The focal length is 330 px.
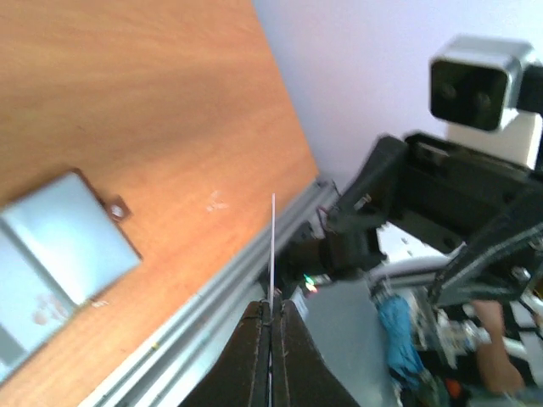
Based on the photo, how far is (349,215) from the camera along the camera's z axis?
0.206 meters

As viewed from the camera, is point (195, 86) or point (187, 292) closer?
point (187, 292)

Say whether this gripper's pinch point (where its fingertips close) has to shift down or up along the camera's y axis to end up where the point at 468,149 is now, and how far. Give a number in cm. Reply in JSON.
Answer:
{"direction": "up", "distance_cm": 6.7}

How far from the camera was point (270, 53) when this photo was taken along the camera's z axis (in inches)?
27.89

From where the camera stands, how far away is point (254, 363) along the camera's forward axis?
2.45 inches

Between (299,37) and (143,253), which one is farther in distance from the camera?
(299,37)

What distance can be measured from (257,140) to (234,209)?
156 millimetres

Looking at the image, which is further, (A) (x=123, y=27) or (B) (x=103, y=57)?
(A) (x=123, y=27)

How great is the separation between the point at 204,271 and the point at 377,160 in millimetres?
266

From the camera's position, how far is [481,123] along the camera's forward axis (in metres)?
0.179

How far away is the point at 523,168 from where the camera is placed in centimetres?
18.8

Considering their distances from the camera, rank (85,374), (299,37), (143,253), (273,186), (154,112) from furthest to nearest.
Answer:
(299,37) → (273,186) → (154,112) → (143,253) → (85,374)

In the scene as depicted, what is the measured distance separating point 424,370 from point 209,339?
0.671m

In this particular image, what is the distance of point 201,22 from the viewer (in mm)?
525

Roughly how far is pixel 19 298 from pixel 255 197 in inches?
13.49

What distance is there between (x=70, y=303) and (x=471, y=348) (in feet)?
3.383

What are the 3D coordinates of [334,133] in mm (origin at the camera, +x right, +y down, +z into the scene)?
(150, -154, 757)

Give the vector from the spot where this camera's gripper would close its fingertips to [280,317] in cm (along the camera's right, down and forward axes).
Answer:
(0.2, -0.4, -1.1)

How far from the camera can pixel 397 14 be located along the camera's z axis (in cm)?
62.5

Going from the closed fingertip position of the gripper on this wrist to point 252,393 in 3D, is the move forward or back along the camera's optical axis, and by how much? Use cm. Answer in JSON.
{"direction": "back", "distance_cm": 3.8}

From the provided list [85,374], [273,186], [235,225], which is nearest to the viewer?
[85,374]

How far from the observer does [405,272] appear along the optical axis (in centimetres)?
81.5

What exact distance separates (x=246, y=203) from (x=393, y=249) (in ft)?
0.733

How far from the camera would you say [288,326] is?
0.076 m

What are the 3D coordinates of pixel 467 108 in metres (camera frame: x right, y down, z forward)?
(0.108, -0.050, 0.180)

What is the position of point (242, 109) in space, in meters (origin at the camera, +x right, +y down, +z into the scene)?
(-0.045, -0.154, 0.562)

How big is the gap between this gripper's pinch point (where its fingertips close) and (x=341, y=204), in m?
0.112
